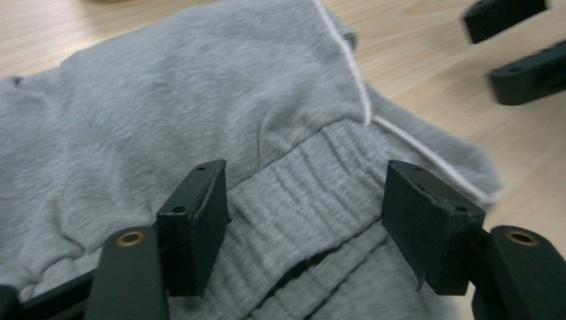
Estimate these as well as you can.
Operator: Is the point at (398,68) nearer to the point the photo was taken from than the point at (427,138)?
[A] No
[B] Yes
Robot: [A] No
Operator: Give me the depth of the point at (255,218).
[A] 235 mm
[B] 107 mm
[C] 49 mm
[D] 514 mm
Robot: [B] 107 mm
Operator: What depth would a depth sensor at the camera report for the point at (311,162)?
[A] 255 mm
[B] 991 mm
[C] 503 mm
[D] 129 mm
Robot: [D] 129 mm
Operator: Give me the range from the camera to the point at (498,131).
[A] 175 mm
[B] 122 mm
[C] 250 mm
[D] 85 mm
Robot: [A] 175 mm
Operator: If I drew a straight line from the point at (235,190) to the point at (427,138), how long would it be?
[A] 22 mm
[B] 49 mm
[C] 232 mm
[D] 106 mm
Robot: [D] 106 mm
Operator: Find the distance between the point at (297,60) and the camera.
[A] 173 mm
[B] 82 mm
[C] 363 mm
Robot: [A] 173 mm
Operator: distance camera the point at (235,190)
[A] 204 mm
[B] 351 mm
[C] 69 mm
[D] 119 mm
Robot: [D] 119 mm
